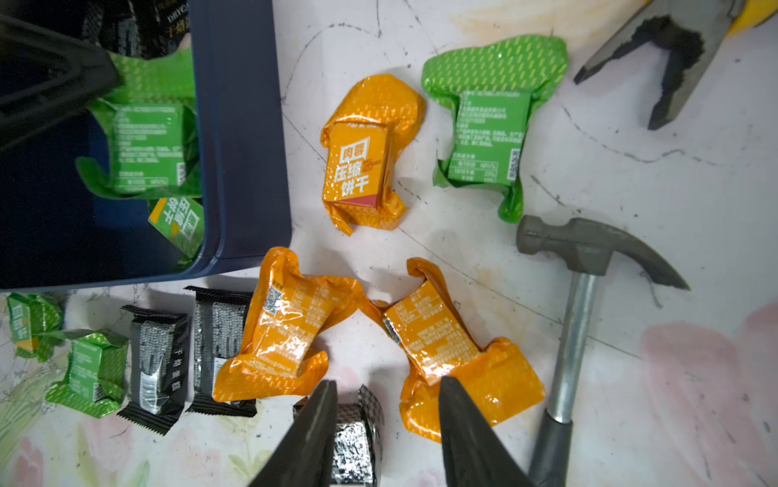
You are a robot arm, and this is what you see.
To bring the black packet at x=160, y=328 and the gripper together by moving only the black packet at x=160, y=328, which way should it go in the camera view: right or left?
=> Right
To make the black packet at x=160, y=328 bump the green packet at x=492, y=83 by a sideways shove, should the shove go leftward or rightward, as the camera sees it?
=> Rightward
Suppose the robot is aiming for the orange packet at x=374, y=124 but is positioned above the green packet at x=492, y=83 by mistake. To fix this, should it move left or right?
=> Left
